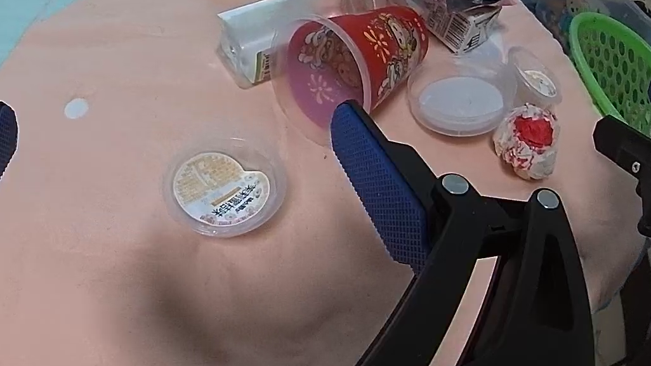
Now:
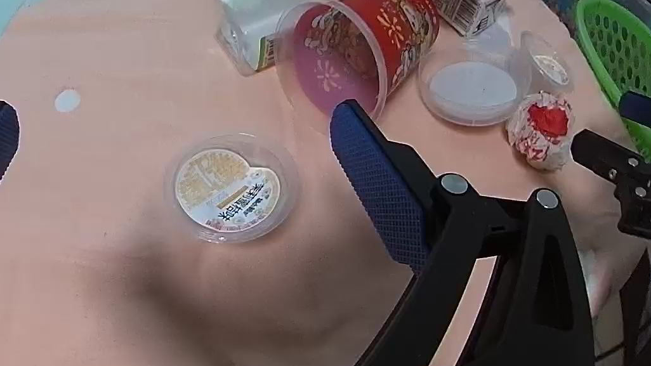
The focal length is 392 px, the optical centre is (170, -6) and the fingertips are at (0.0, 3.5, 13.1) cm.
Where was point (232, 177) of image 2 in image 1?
[227, 178]
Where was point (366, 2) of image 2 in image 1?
[355, 19]
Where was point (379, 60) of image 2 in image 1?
[364, 74]
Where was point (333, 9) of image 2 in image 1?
[324, 26]
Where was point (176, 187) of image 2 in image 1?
[174, 185]
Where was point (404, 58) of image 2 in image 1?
[390, 71]
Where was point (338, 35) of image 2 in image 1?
[331, 51]
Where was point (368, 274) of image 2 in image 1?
[354, 270]
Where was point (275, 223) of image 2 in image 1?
[263, 219]
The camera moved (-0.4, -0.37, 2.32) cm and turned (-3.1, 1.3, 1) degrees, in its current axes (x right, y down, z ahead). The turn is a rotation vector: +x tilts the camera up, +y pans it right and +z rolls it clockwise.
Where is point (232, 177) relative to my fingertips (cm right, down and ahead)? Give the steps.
In image 1: (227, 178)
Lens distortion: significant, but it mostly cancels in the depth
Without the rotation = (227, 178) rotated by (3.1, -1.3, -1) degrees = (220, 151)
Parallax in y = 151 - 177 = -26 px
Pixels from centre = 151 - (-6) = 157 px
Depth = (focal length × move down - pixels from centre × move ahead) / parallax = (392 × (-0.37) - 157 × 2.32) / (-26) = (-145.04 - 364.24) / (-26) = -509.28 / (-26) = 19.6 cm
Right of the camera ≈ 3.4 cm
Down from the camera ≈ 10.0 cm
From the fingertips = (right, down, depth) - fingertips = (3.4, 10.0, 19.6) - (0.0, 3.5, 13.1) = (3.4, 6.5, 6.5) cm
If I closed now, would that point be between the fingertips? no
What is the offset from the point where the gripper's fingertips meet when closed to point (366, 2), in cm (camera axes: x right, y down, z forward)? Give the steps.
In image 1: (355, 19)
Lens distortion: too large to triangulate
Estimated depth ≈ 22.0 cm
Right of the camera ≈ 12.1 cm
Down from the camera ≈ 0.5 cm
From the fingertips = (right, down, depth) - fingertips = (12.1, 0.5, 22.0) - (0.0, 3.5, 13.1) = (12.1, -3.0, 8.9) cm
If I closed now, would that point be between the fingertips? no
